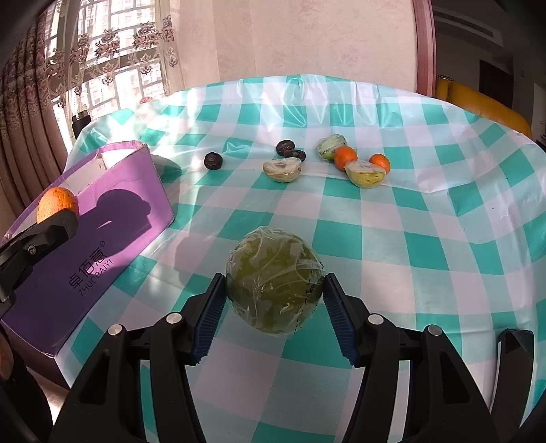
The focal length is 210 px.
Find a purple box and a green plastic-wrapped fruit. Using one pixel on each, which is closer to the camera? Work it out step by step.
Purple box: pixel (124, 205), depth ≈ 19.3 cm
Green plastic-wrapped fruit: pixel (275, 276), depth ≈ 9.6 cm
Depths: 9.6 < 19.3
Answer: green plastic-wrapped fruit
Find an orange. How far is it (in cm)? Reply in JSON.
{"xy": [344, 154], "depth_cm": 32.3}
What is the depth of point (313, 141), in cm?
42.1
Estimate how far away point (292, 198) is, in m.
0.295
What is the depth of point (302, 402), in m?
0.110
